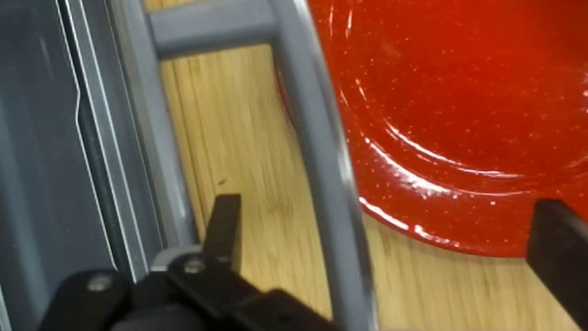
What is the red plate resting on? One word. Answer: Table
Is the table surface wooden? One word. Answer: Yes
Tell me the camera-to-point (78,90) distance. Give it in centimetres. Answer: 28.9 cm
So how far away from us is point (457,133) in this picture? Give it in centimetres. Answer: 31.3 cm
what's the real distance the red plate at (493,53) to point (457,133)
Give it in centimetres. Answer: 4.9 cm
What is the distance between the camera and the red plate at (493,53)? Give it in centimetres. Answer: 30.2 cm
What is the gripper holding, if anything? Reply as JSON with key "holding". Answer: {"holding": null}
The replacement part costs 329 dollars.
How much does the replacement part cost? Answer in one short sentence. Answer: The replacement part costs 329 dollars.
